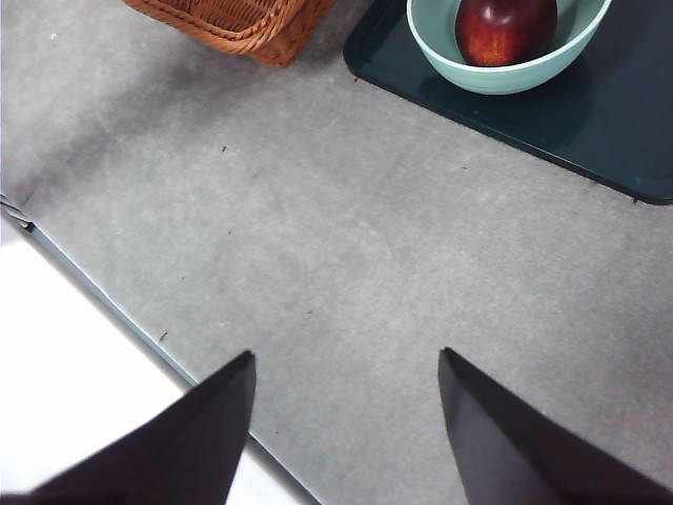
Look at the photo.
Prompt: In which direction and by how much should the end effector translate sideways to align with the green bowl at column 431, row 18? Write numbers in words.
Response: right: two inches

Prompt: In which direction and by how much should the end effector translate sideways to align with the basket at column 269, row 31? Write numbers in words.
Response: left: two inches

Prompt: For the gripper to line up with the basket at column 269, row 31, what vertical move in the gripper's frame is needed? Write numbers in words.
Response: up: four inches

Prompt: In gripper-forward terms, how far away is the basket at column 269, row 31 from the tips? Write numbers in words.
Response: ten inches

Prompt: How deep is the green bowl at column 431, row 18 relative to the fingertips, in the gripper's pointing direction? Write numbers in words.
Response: ten inches

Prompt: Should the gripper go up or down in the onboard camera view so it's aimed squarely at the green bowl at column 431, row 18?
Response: up

